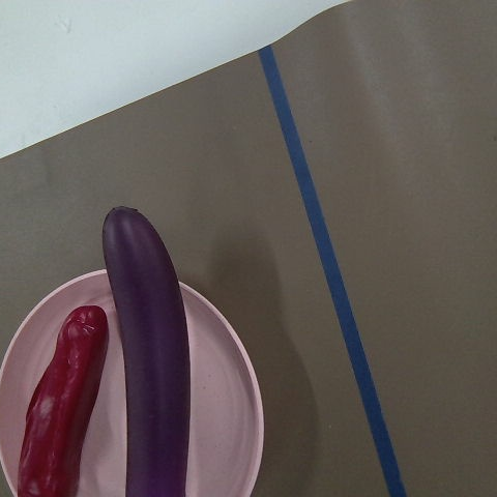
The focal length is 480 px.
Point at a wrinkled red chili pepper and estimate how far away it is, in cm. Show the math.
Position in the image: (61, 406)
Endpoints: (32, 396), (92, 408)
Size in the image = √((92 - 32)² + (408 - 396)²) = 61 px
True size ≈ 4.1 cm
Depth = focal length × true size / size in the image = 480 × 4.1 / 61 = 32.3 cm
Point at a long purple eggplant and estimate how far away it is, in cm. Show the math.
Position in the image: (139, 266)
Endpoints: (123, 354), (187, 348)
Size in the image = √((187 - 123)² + (354 - 348)²) = 64 px
True size ≈ 3.8 cm
Depth = focal length × true size / size in the image = 480 × 3.8 / 64 = 28.5 cm
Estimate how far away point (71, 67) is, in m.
0.503
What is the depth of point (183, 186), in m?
0.352
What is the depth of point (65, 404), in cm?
32.6
